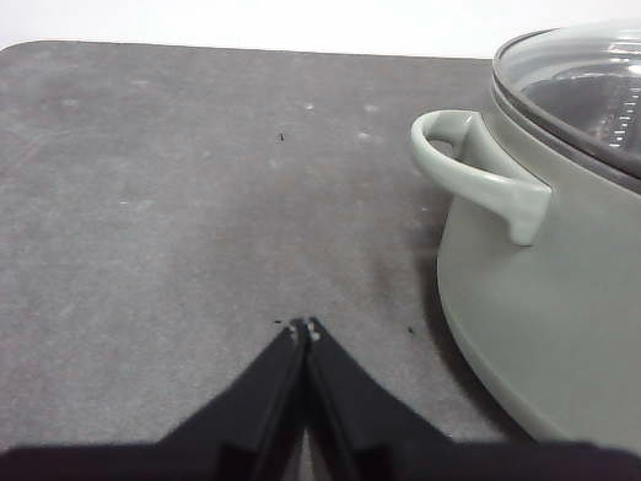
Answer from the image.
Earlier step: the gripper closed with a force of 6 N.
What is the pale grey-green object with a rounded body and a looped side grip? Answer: a cooking pot
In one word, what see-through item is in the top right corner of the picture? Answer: lid
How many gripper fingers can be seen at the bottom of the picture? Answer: two
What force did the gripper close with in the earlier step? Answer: 6 N
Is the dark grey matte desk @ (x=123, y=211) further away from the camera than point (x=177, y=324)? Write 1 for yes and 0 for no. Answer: 1
